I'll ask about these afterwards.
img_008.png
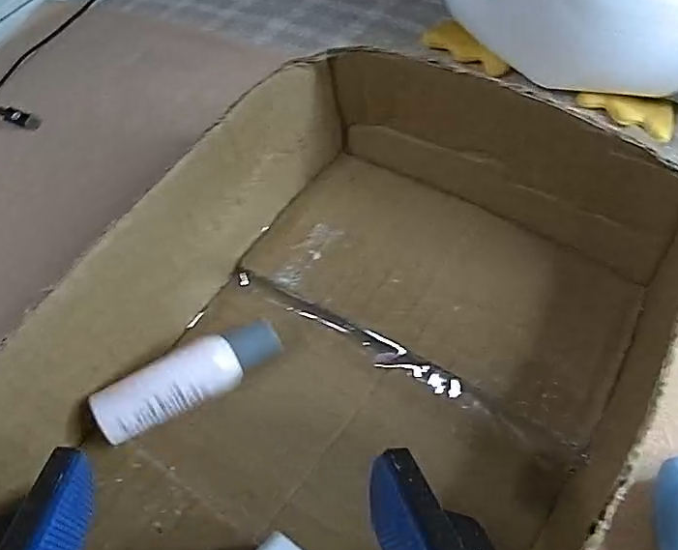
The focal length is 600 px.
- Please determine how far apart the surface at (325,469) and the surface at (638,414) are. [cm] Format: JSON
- {"estimate_cm": 10.5}
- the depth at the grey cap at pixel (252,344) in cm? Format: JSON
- {"estimate_cm": 22.1}
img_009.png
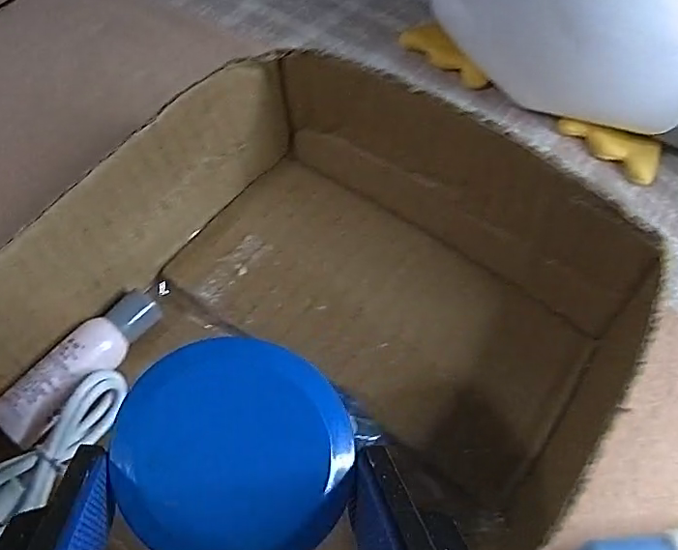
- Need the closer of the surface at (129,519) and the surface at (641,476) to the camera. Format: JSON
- {"estimate": "surface at (129,519)"}
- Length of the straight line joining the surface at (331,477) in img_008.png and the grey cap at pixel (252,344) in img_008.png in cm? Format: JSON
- {"estimate_cm": 5.8}
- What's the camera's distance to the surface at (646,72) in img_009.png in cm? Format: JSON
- {"estimate_cm": 22.8}
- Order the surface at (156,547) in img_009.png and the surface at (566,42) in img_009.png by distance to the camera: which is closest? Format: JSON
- {"estimate": "surface at (156,547) in img_009.png"}
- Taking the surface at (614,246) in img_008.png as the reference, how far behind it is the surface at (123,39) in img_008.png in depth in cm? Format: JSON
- {"estimate_cm": 16.9}
